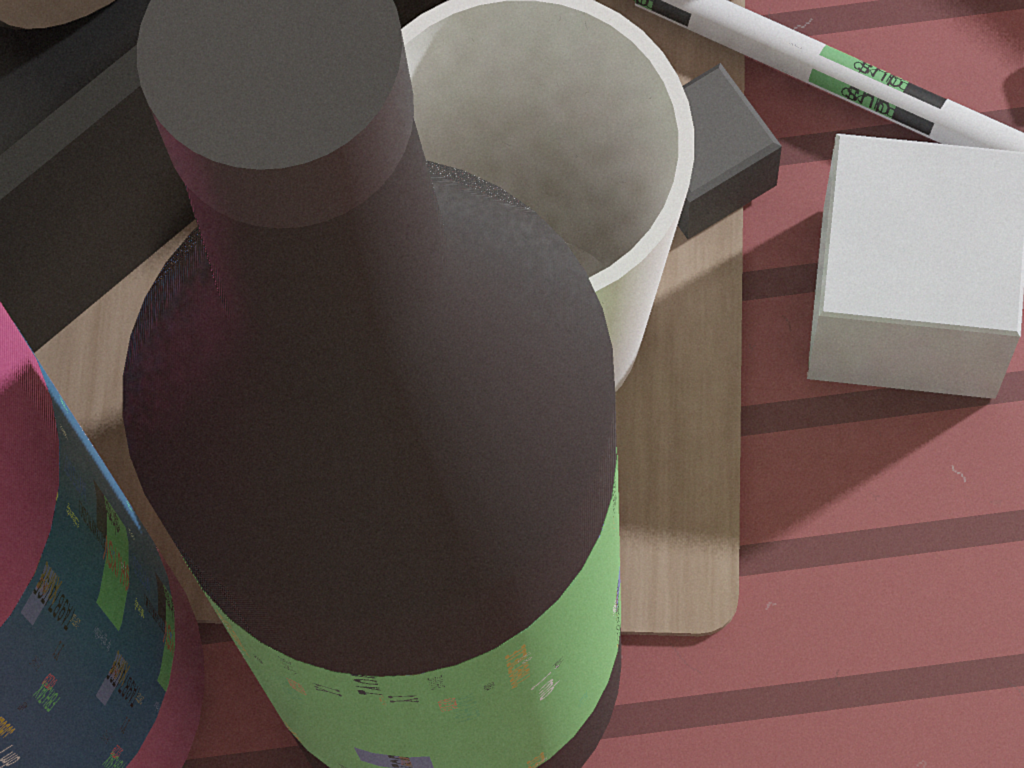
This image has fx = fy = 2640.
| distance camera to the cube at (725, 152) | 0.590 m. |
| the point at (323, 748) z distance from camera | 0.510 m. |
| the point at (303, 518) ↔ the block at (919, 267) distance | 0.225 m. |
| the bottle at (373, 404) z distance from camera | 0.358 m. |
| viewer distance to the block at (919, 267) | 0.563 m. |
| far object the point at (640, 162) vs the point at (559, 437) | The point at (640, 162). |
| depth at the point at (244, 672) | 0.585 m. |
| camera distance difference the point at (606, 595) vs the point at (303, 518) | 0.100 m. |
